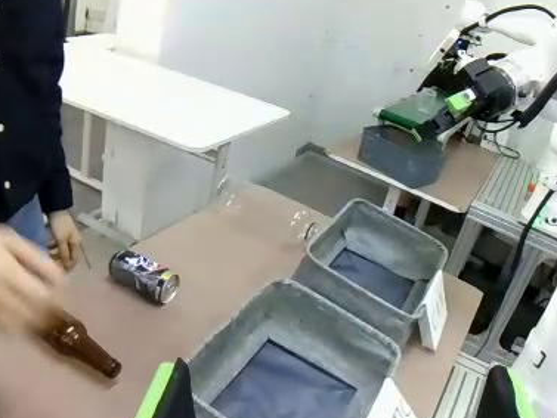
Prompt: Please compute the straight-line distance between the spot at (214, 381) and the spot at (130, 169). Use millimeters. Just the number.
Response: 1944

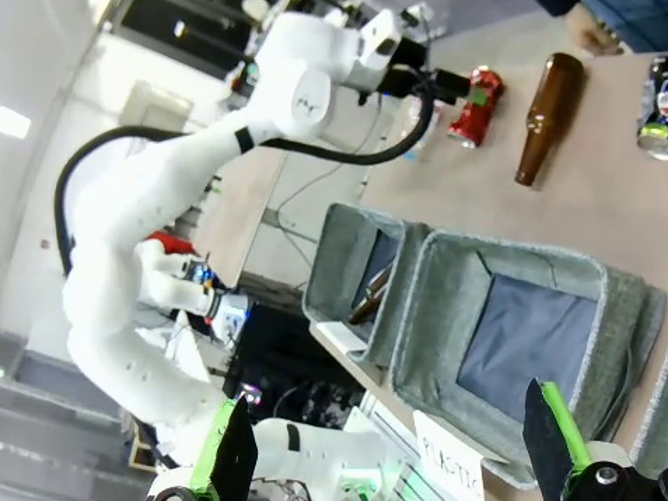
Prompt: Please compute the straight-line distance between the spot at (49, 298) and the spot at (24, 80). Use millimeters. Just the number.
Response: 2454

